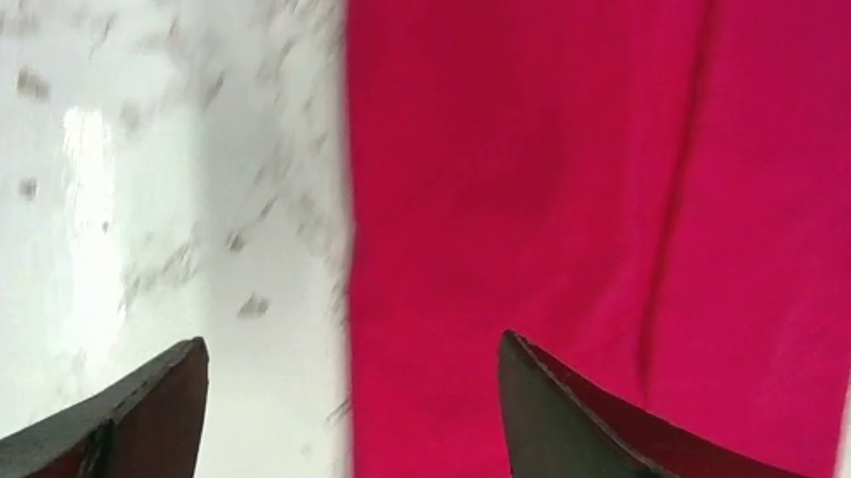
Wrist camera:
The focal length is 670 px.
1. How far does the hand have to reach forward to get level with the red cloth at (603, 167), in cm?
around 11.1cm
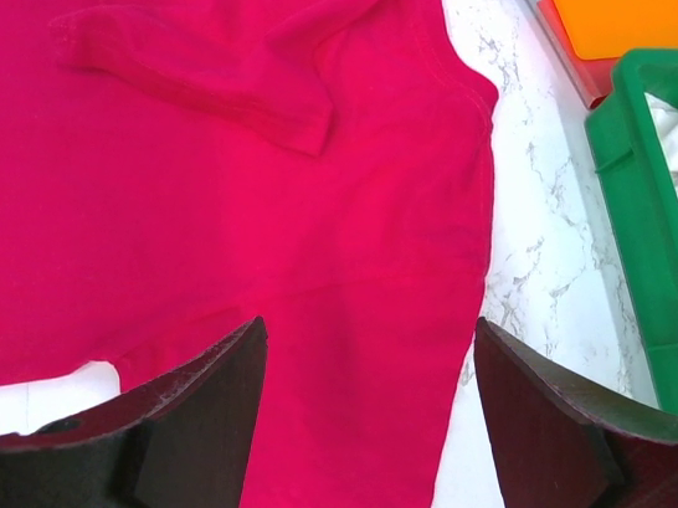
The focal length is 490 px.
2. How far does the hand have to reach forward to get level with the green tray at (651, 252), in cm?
around 12.0cm
